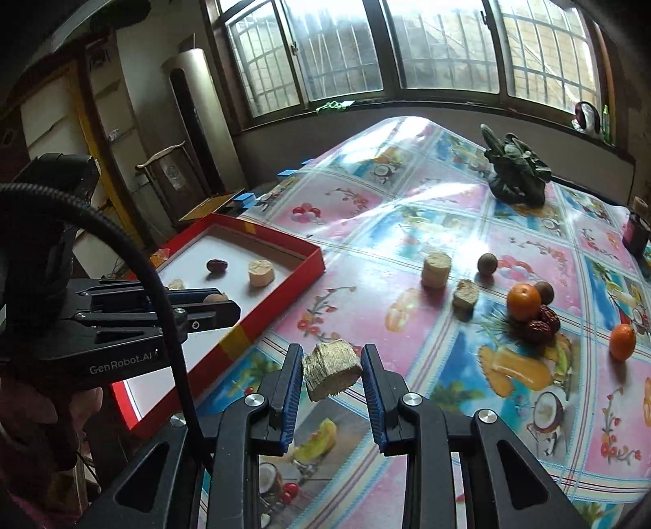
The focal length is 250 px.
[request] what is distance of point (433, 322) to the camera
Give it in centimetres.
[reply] I'd estimate 19.9 centimetres.
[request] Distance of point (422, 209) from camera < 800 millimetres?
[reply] yes
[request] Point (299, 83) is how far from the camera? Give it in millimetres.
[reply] Approximately 1256 millimetres.
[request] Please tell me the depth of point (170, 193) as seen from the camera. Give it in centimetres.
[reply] Its depth is about 139.7 centimetres.
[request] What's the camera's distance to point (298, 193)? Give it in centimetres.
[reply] I'd say 39.8 centimetres.
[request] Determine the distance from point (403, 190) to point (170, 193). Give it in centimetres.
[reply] Estimated: 166.4 centimetres.
